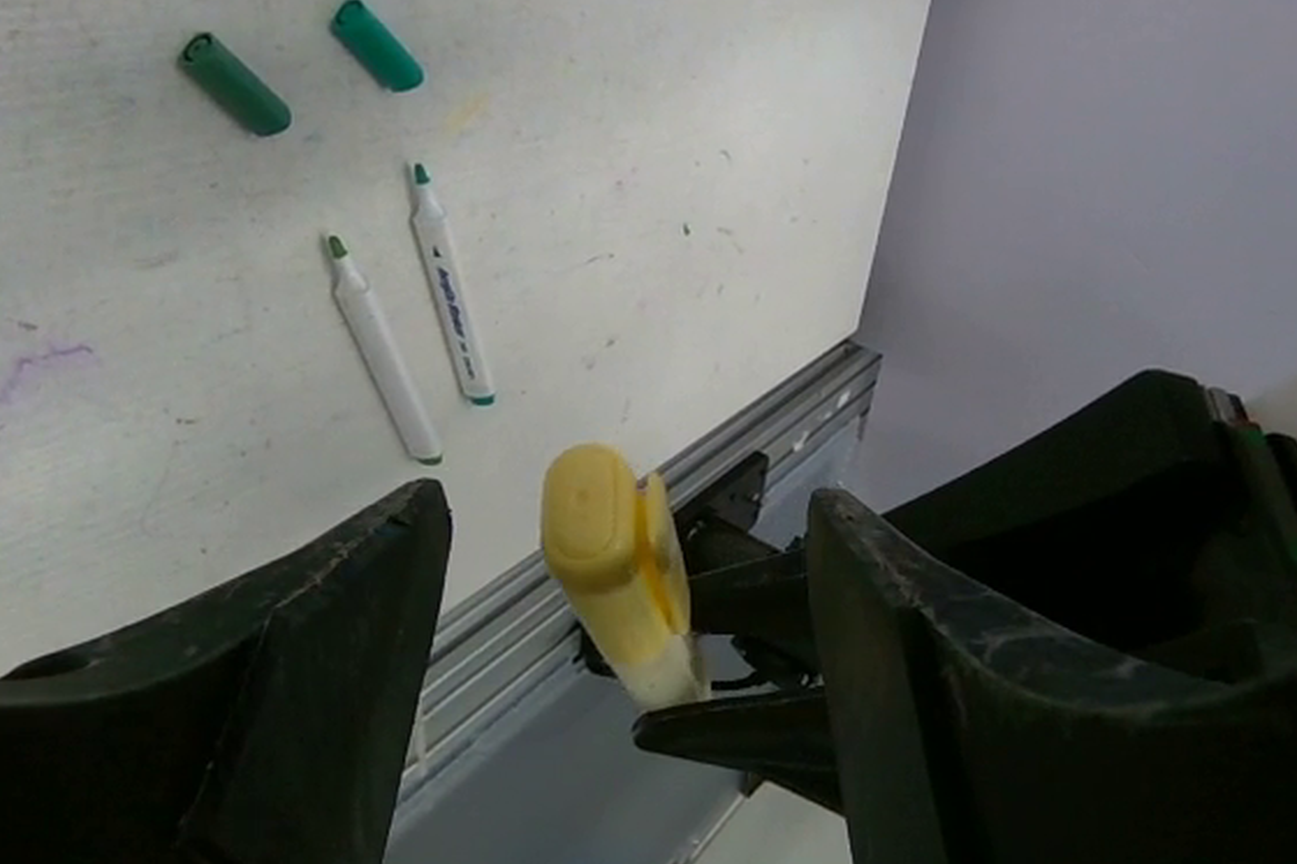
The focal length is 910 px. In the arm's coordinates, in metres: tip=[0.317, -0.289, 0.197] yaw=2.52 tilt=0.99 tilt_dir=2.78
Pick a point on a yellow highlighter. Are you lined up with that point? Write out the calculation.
Yellow highlighter: at (610, 543)
Spot straight below the gripper: (56, 225)
Error right in the picture: about -0.014 m, ignoring height (the point only appears right of the landing spot because of the viewpoint)
Error up in the picture: about 0.007 m, ignoring height (the point only appears below the landing spot because of the viewpoint)
Picture right, in the arm's axes = (cos(yaw), sin(yaw)) = (cos(2.52), sin(2.52)) = (-0.813, 0.582)
Picture up, in the arm's axes = (-sin(yaw), cos(yaw)) = (-0.582, -0.813)
Move = error right * picture right + error up * picture up = -0.014 * (-0.813, 0.582) + 0.007 * (-0.582, -0.813) = (0.007, -0.014) m
Goal = tip + move = (0.317, -0.289) + (0.007, -0.014) = (0.324, -0.303) m
Distance to move = sqrt(0.007^2 + (-0.014)^2) = 0.016 m
Lined up (within 0.02 m)? 0.016 < 0.02, so yes
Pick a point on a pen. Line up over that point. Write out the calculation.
Pen: at (357, 302)
Spot straight below the gripper: (56, 225)
Error right in the picture: about 0.076 m
Error up in the picture: about -0.060 m
Picture right, in the arm's axes = (cos(yaw), sin(yaw)) = (cos(2.52), sin(2.52)) = (-0.813, 0.582)
Picture up, in the arm's axes = (-sin(yaw), cos(yaw)) = (-0.582, -0.813)
Move = error right * picture right + error up * picture up = 0.076 * (-0.813, 0.582) + (-0.060) * (-0.582, -0.813) = (-0.027, 0.093) m
Goal = tip + move = (0.317, -0.289) + (-0.027, 0.093) = (0.290, -0.196) m
Distance to move = sqrt((-0.027)^2 + 0.093^2) = 0.097 m
Already lined up (within 0.02 m)? 0.097 >= 0.02, so no
